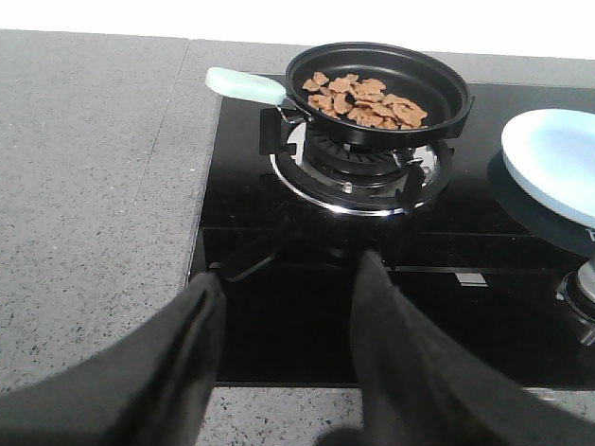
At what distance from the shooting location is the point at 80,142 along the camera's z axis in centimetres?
47.0

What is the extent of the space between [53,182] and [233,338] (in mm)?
237

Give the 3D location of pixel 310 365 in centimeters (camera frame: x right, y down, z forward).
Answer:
(0.9, 9.4, 31.3)

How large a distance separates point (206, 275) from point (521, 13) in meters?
0.70

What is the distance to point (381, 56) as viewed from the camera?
0.46 metres

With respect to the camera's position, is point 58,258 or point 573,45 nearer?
point 58,258

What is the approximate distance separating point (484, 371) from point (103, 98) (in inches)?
21.53

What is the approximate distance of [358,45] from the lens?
46.6cm

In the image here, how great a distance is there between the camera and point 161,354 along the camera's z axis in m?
0.08

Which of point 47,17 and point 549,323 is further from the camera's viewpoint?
point 47,17

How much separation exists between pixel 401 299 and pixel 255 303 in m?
0.25

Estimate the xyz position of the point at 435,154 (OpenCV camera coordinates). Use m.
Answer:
(0.142, -0.070, 0.475)

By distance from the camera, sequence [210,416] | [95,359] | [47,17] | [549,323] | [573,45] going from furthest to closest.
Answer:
[573,45], [47,17], [549,323], [210,416], [95,359]

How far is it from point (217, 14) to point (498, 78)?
0.40 m

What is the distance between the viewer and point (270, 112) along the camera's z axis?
409 millimetres

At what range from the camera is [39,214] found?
397 millimetres

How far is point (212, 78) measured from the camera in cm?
33.4

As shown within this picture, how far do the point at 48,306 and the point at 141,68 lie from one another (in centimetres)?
36.1

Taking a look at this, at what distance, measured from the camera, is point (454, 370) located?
0.08 m

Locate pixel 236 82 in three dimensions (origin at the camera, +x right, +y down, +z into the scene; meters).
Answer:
(-0.044, -0.103, 0.337)

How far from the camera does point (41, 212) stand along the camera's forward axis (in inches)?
15.66

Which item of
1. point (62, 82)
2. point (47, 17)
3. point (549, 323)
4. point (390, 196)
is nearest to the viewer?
point (549, 323)

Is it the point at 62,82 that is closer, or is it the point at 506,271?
the point at 506,271
